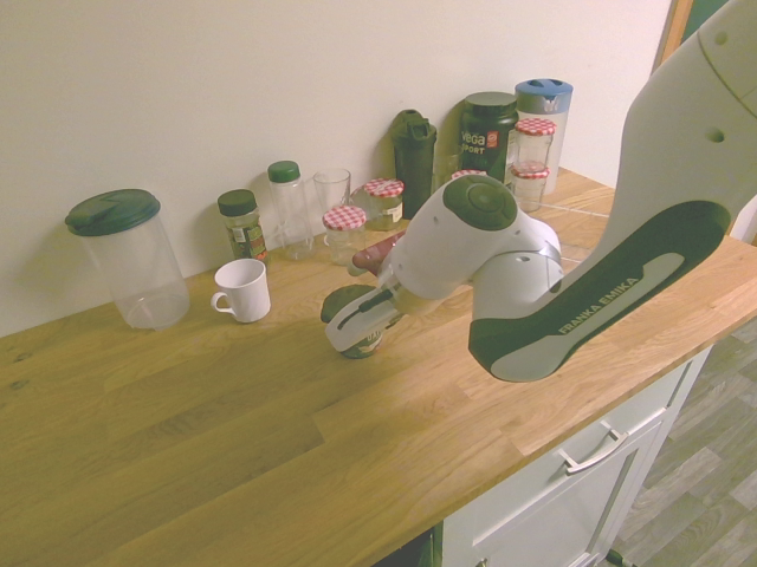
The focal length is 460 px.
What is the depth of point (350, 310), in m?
0.533
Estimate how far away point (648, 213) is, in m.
0.303
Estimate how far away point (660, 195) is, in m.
0.301
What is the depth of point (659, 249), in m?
0.309
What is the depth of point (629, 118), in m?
0.333
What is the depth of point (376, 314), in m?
0.538
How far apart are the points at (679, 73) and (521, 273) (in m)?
0.208
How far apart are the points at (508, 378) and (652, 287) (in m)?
0.149
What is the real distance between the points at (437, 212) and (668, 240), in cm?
19.5
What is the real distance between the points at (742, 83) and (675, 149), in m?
0.046
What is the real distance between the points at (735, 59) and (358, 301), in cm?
38.5
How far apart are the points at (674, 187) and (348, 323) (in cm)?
34.0
